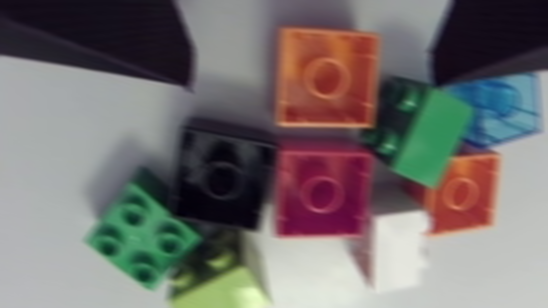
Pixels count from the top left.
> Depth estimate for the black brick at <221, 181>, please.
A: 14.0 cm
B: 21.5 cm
A
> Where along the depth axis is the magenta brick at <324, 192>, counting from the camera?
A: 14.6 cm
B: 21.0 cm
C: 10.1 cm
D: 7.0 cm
A
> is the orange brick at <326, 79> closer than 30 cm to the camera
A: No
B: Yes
B
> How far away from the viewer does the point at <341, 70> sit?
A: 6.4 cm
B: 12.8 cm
B
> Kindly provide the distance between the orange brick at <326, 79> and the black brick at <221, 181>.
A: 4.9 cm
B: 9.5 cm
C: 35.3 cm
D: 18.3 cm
A
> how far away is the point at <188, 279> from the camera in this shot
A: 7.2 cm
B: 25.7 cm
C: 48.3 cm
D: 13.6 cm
D
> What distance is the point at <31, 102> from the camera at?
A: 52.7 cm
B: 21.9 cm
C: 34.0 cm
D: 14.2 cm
D
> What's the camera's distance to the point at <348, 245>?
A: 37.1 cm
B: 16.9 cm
B
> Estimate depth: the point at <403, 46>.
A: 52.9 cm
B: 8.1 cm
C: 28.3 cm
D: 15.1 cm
D
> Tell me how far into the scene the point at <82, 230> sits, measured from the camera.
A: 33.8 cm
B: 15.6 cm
B
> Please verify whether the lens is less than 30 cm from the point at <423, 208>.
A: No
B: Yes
B
